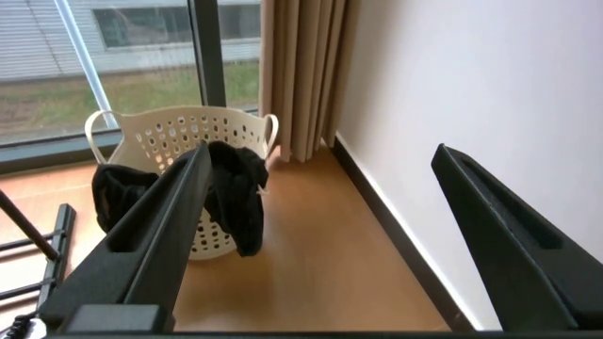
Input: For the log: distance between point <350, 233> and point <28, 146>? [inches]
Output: 51.5
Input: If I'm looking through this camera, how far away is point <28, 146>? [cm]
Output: 120.1
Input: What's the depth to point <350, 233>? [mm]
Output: 1098
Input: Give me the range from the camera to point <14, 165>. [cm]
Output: 116.0
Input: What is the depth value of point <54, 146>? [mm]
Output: 1219
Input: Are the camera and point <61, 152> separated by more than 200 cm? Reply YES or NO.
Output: NO
